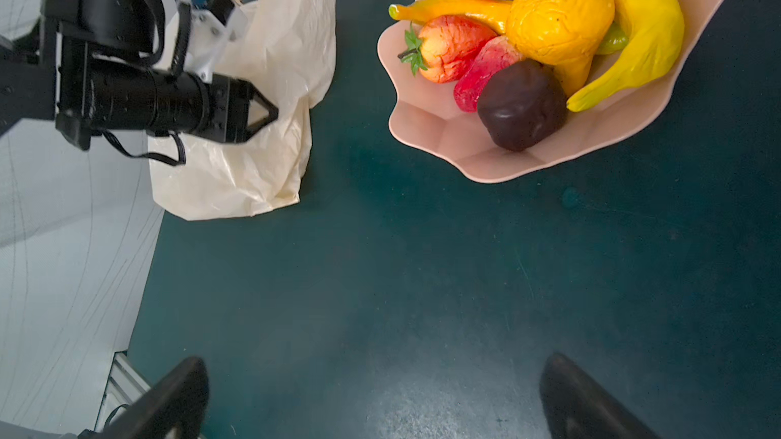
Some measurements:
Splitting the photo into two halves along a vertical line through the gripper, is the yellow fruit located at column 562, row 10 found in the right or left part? right
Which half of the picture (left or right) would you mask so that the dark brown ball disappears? right
